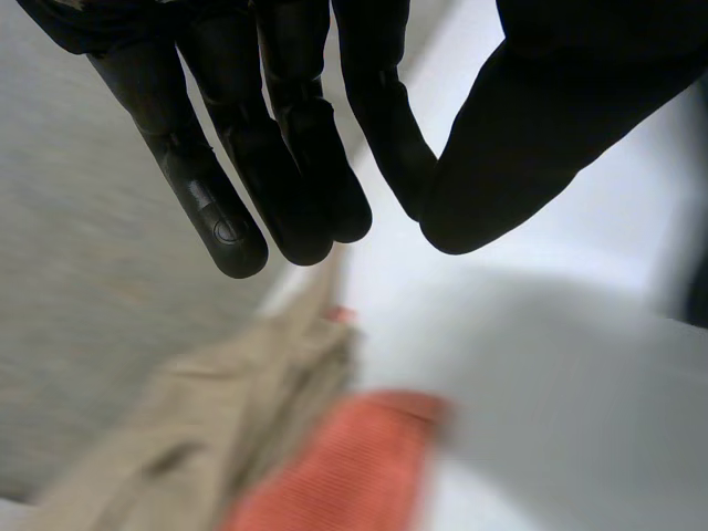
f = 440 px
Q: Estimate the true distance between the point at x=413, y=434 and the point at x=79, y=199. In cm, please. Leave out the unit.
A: 47.2
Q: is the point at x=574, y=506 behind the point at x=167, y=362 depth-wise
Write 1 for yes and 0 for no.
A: 0
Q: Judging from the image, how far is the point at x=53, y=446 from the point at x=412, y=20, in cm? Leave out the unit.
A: 73.0
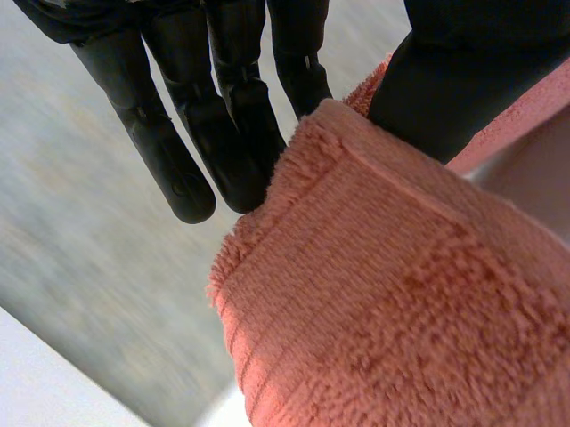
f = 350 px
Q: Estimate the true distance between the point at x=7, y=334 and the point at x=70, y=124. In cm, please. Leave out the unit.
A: 29.9
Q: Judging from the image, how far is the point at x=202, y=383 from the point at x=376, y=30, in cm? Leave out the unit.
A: 64.7
